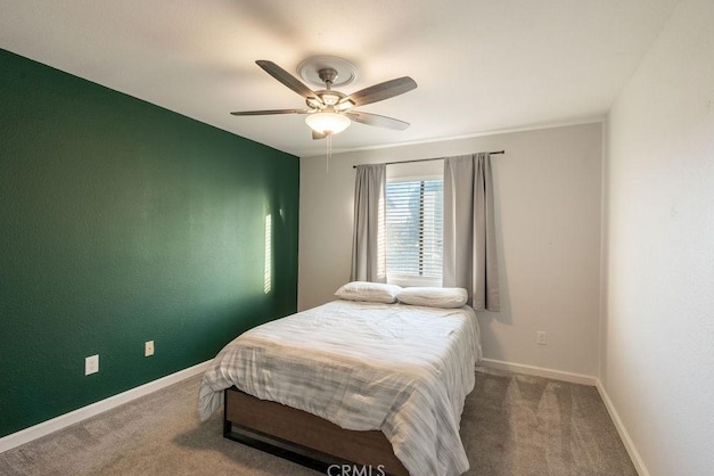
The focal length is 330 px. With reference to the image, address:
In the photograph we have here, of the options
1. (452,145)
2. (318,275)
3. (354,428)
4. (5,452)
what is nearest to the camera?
(354,428)

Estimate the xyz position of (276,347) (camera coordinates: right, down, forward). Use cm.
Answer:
(-49, 67, 204)

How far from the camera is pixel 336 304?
330 cm

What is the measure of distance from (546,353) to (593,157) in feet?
6.19

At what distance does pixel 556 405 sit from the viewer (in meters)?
2.61

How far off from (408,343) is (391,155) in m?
2.49

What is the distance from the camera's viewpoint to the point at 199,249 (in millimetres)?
3239

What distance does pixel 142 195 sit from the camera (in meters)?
2.76

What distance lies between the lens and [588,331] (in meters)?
3.04

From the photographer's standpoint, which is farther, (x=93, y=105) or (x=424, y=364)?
(x=93, y=105)

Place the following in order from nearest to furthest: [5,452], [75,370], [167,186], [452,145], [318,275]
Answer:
[5,452] → [75,370] → [167,186] → [452,145] → [318,275]

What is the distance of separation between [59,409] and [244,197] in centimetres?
230

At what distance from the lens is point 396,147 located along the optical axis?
3937 mm

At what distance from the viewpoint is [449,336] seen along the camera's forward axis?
228 centimetres

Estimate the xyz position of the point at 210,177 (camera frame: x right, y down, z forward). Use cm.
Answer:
(-146, -61, 333)

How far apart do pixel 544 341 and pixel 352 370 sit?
234 cm

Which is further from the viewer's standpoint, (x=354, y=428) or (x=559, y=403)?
(x=559, y=403)

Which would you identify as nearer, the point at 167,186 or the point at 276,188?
the point at 167,186

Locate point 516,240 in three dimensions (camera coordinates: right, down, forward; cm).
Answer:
(160, 3, 332)

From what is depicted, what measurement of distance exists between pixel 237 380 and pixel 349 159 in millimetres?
2926

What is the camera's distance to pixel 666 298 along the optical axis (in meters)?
1.62

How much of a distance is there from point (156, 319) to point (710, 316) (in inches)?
137

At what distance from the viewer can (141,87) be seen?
2.51 metres
